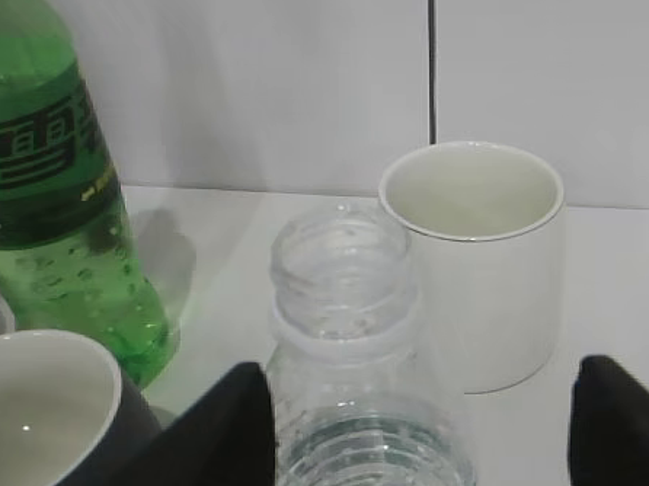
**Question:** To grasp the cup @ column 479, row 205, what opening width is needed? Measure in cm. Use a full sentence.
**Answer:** To fit around the cup @ column 479, row 205, the fingers should spread 6.4 cm.

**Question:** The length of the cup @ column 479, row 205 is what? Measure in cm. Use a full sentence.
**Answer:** Measured end to end, the cup @ column 479, row 205 is approximately 11.2 cm.

